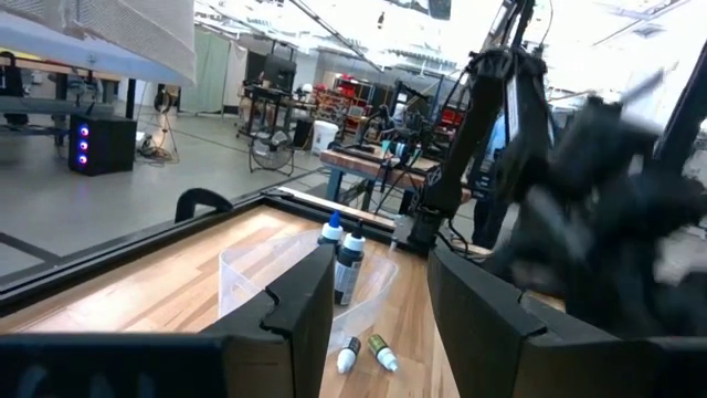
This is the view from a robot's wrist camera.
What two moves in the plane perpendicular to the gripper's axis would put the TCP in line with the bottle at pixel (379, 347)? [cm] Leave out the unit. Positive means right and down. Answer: 1.7, 25.4
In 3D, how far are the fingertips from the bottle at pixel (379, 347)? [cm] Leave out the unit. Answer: 35.4
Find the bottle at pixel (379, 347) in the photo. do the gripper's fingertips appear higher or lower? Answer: higher
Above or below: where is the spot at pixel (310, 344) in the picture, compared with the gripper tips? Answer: below
